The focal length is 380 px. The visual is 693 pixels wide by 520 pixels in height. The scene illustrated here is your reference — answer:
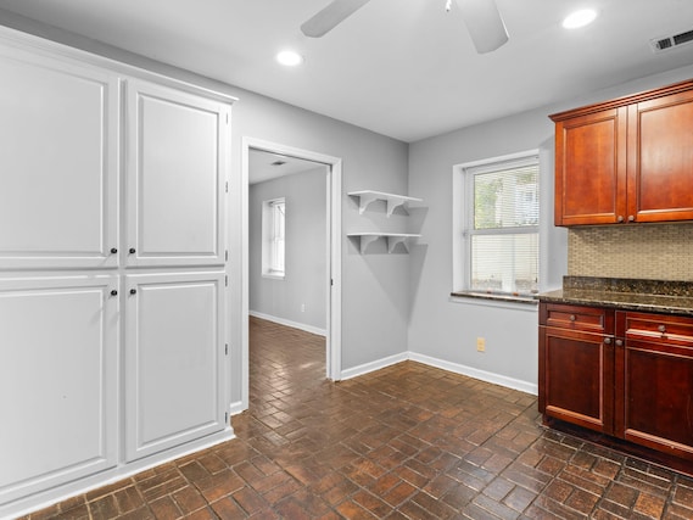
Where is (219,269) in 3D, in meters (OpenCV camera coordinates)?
(-0.82, 0.06, 2.46)

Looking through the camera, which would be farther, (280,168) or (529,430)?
(280,168)

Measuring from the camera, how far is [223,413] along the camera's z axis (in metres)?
2.49

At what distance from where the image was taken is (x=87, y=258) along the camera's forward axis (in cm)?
195

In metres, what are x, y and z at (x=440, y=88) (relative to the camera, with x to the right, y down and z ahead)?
(0.72, -1.32, 2.95)

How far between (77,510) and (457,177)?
385 centimetres

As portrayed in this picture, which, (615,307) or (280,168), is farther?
(280,168)

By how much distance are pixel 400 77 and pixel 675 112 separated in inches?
69.0

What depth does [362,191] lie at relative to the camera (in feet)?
12.1

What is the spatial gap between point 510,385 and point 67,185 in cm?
367

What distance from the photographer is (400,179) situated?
4.33 m

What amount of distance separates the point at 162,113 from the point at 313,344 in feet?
11.9

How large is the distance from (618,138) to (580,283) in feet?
3.69

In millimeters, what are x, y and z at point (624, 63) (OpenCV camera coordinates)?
(1855, -1312, 2582)

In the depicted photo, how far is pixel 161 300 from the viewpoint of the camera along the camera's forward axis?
221 cm

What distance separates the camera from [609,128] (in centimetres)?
266

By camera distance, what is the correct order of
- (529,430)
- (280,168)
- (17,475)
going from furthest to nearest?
1. (280,168)
2. (529,430)
3. (17,475)

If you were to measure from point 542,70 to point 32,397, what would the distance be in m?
3.56

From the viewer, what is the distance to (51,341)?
6.05 feet

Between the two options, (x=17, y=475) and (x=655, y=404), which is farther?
(x=655, y=404)

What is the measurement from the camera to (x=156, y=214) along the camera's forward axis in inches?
86.1

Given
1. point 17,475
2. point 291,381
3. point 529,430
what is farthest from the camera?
point 291,381

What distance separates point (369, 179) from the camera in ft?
13.1
